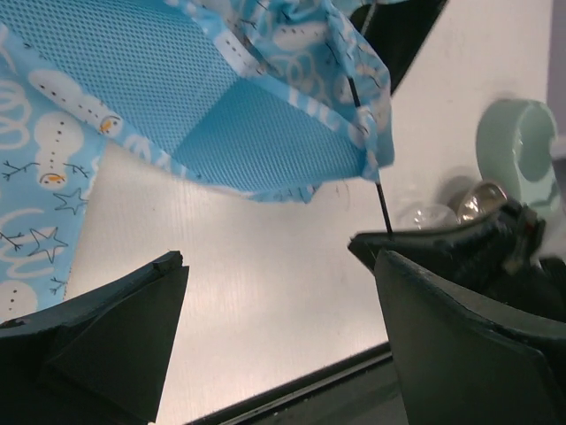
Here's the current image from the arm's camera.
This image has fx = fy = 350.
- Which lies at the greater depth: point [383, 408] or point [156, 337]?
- Point [383, 408]
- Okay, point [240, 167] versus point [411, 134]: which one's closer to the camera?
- Point [240, 167]
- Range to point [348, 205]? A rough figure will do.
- 17 inches
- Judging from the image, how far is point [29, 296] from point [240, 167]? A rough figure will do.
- 8 inches
